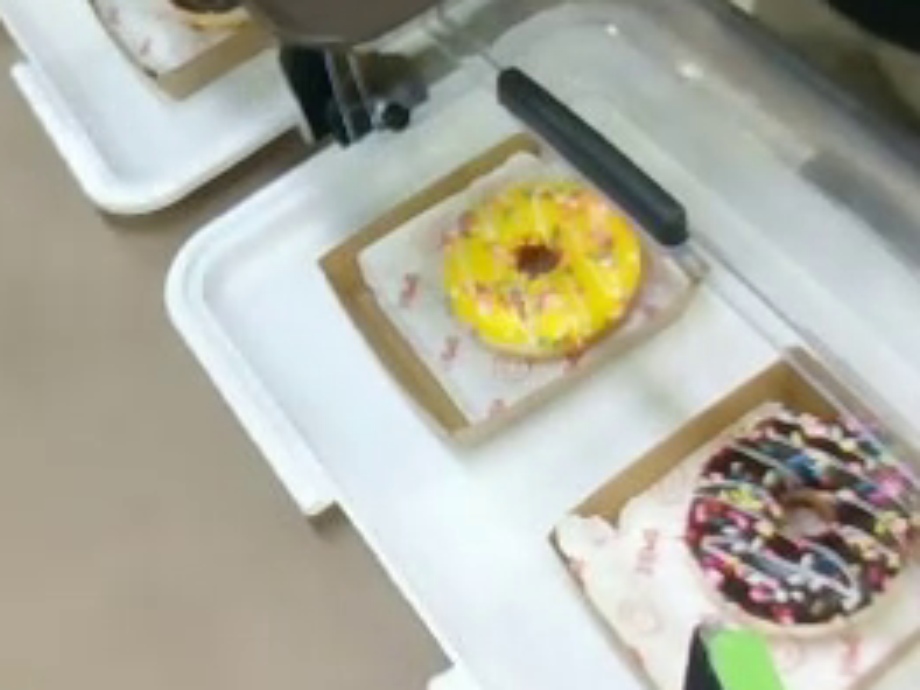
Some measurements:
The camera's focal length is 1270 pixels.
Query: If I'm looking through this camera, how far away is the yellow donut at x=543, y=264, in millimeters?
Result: Around 584 mm
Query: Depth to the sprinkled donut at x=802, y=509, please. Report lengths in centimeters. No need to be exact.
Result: Around 47 cm
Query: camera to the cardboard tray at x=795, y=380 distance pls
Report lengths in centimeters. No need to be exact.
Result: Around 51 cm
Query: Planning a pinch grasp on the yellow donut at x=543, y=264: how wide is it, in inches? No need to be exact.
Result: Around 4 in
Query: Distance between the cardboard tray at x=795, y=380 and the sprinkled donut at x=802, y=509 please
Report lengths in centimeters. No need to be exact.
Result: Around 7 cm
